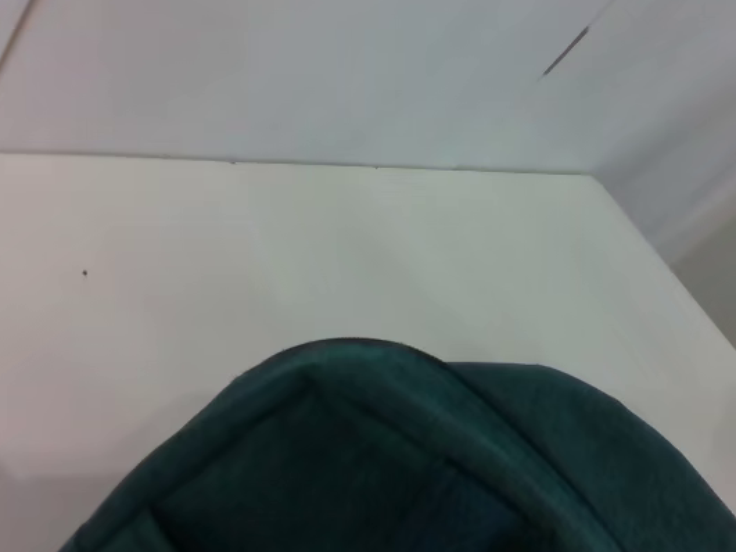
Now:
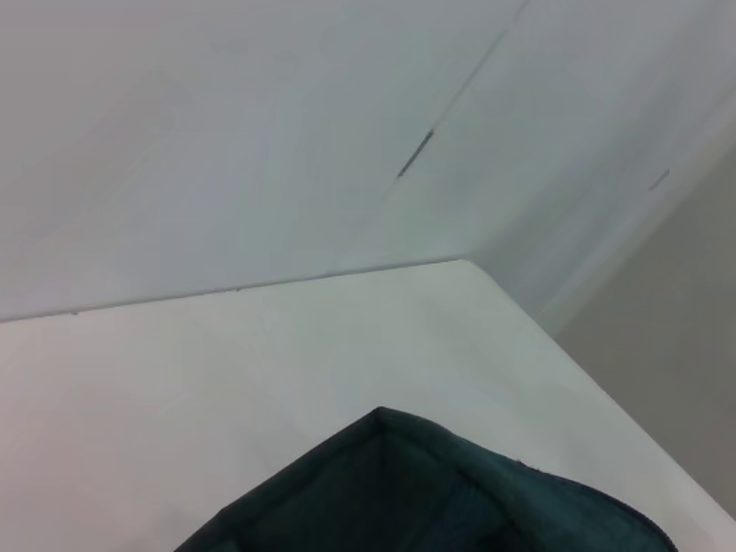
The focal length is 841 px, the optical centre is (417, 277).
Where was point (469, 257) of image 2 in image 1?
[592, 174]
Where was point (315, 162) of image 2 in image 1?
[470, 46]
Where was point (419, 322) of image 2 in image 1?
[540, 228]
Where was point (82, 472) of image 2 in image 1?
[236, 304]
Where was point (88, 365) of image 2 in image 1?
[243, 213]
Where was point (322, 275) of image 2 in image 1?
[453, 168]
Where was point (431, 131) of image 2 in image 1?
[585, 29]
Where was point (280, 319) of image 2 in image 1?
[412, 203]
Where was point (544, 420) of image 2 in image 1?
[652, 340]
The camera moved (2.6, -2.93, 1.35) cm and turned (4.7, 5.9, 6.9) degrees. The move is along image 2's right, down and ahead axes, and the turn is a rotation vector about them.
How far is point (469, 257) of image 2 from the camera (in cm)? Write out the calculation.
Same point in image 1: (592, 174)
Lens distortion: small
Corrected for the turn = (592, 174) rotated by (-4.7, -5.9, -6.9) degrees = (493, 230)
Disparity in y = 230 - 257 = -27 px
Pixels from centre = 230 - 277 = -47 px
Depth = (focal length × move down - pixels from centre × move ahead) / disparity = (841 × (-2.93) - (-47) × 1.35) / (-27) = (-2464.13 - (-63.45)) / (-27) = -2400.68 / (-27) = 88.9 cm
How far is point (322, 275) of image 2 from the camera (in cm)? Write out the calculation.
Same point in image 1: (453, 168)
Lens distortion: small
Corrected for the turn = (453, 168) rotated by (-4.7, -5.9, -6.9) degrees = (357, 239)
Disparity in y = 239 - 275 = -36 px
Pixels from centre = 239 - 277 = -38 px
Depth = (focal length × move down - pixels from centre × move ahead) / disparity = (841 × (-2.93) - (-38) × 1.35) / (-36) = (-2464.13 - (-51.3)) / (-36) = -2412.83 / (-36) = 67.0 cm
